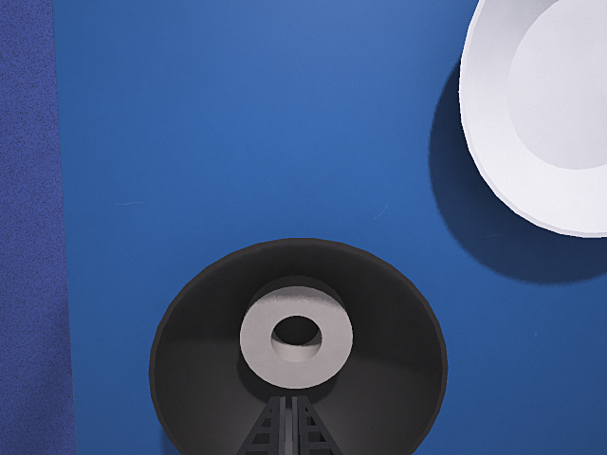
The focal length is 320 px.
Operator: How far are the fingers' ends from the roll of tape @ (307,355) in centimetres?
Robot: 6.7 cm.
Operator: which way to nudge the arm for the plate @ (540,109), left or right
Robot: Right.
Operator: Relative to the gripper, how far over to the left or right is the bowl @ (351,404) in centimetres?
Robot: Right: 4.3 cm.
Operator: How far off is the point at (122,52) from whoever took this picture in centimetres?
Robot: 18.8 cm.
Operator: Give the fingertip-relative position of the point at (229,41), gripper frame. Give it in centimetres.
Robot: Left: 3.3 cm, up: 17.6 cm and forward: 7.5 cm.
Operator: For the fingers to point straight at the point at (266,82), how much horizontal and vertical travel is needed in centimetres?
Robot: Left: 1.2 cm and up: 15.4 cm.
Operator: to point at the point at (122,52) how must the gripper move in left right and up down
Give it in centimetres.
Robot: Left: 9.5 cm and up: 17.0 cm.
